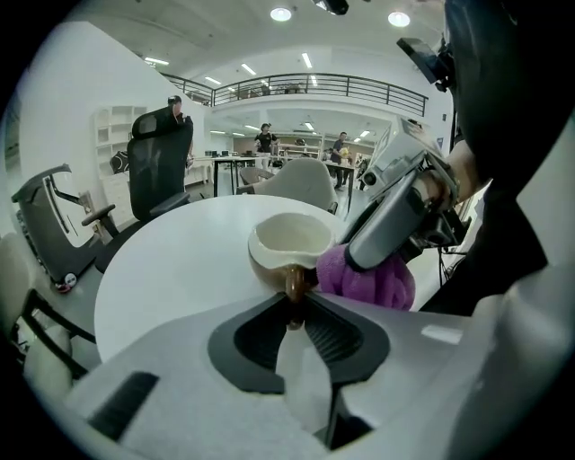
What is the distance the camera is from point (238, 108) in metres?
3.586

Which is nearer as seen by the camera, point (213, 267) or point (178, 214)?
point (213, 267)

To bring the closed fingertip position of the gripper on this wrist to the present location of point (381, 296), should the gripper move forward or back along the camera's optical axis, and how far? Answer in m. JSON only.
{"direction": "back", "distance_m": 0.021}

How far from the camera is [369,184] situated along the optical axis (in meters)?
0.165

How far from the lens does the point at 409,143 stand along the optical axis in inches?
3.91

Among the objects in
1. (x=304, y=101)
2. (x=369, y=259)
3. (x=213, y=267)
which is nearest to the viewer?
(x=369, y=259)

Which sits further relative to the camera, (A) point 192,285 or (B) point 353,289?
(A) point 192,285

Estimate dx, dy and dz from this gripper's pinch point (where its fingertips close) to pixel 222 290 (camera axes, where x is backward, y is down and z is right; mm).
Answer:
(-36, 25, -95)

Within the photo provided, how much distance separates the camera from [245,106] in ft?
11.634

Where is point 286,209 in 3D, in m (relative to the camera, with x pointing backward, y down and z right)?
(-0.365, -0.048, -0.019)

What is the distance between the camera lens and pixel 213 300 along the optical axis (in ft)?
0.436

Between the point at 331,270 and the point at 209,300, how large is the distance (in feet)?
0.460

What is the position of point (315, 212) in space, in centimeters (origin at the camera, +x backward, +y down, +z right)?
(-36.8, -4.1, 6.2)

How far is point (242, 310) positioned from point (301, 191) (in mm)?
763

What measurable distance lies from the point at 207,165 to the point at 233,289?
13.168 feet

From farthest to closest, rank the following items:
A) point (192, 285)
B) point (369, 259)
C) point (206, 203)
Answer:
1. point (206, 203)
2. point (192, 285)
3. point (369, 259)

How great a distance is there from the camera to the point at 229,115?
3776 mm

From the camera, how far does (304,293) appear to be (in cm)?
10.0

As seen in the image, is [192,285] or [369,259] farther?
[192,285]

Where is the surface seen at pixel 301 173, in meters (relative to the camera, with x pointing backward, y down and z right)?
(-0.762, -0.314, 0.048)

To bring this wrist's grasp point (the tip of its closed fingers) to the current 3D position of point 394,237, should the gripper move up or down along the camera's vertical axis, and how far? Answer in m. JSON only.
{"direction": "up", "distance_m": 0.046}

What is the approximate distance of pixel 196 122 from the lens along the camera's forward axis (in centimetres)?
259.4

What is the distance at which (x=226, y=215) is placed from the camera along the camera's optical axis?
0.307 m

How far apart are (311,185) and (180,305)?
0.768 m

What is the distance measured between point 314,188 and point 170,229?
2.289 feet

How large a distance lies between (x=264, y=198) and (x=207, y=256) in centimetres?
26.8

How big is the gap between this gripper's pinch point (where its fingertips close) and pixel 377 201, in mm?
135
